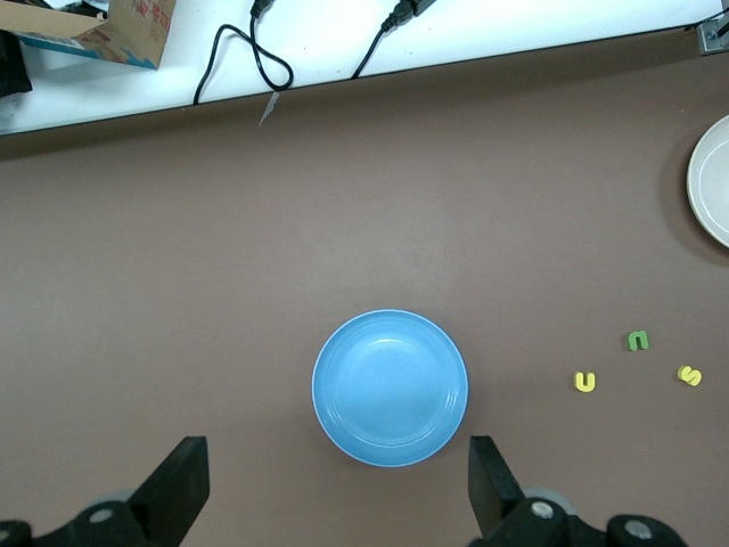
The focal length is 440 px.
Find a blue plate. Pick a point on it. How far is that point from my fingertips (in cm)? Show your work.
Where the fingertips would meet: at (340, 445), depth ~ 16.4 cm
Blue plate: at (391, 381), depth ~ 57.7 cm
Forward = object depth - fingertip depth = 57.7 - 16.4 = 41.3 cm
Right of the fingertips ~ 4.1 cm
Down from the fingertips ~ 7.2 cm
Distance = sqrt(forward**2 + right**2 + down**2) = sqrt(41.3**2 + 4.1**2 + 7.2**2) = 42.1 cm
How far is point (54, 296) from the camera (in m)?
0.619
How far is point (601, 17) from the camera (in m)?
0.612
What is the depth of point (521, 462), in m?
0.566
